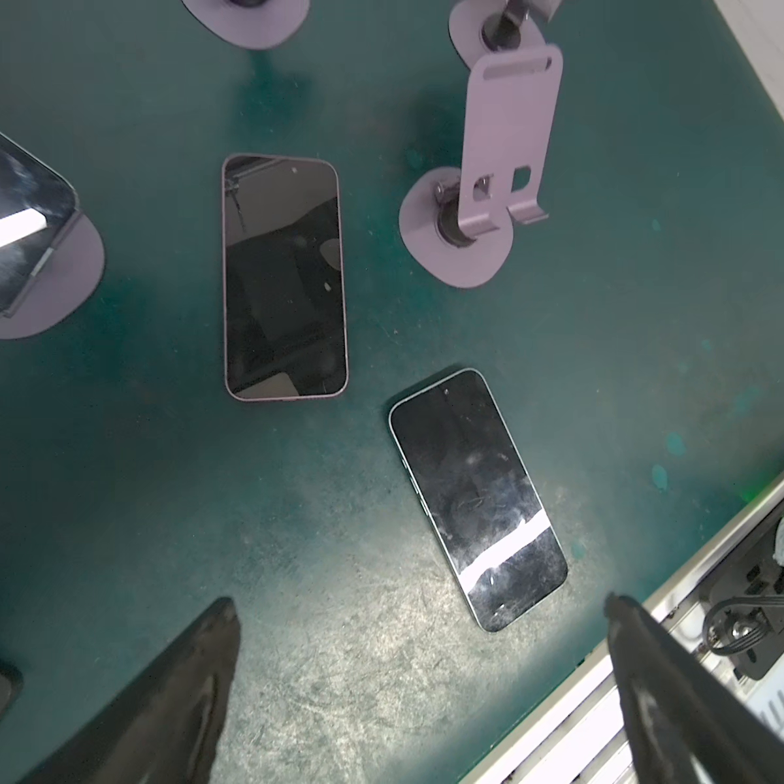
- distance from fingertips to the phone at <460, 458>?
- That's about 190 millimetres.
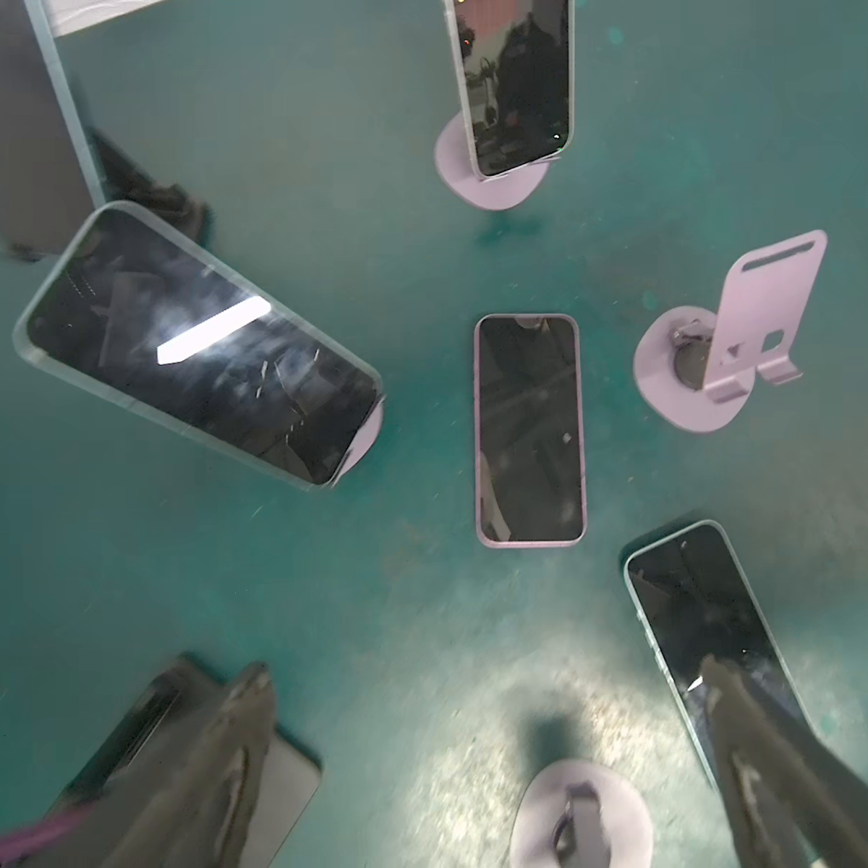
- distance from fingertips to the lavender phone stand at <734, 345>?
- That's about 247 millimetres.
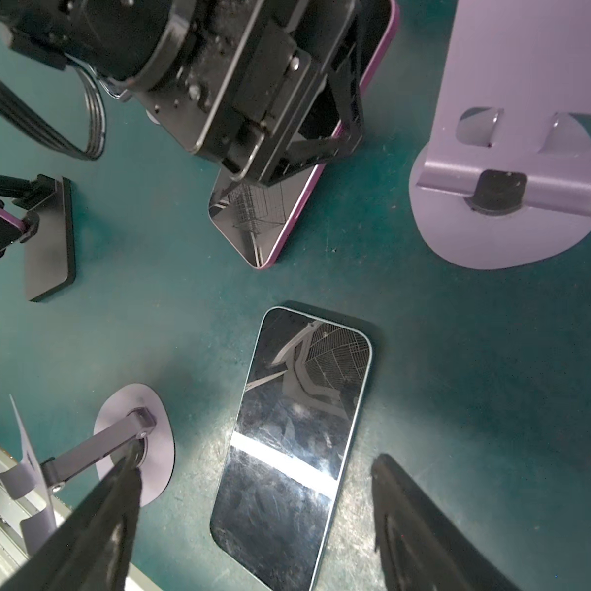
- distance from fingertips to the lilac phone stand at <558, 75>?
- That's about 148 millimetres.
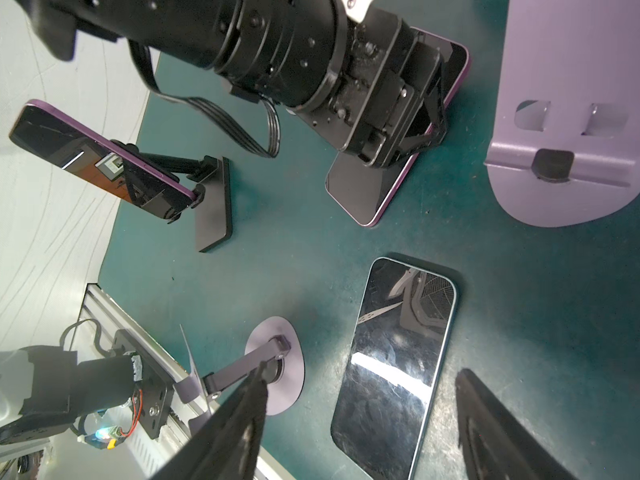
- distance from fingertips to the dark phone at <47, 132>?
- That's about 350 millimetres.
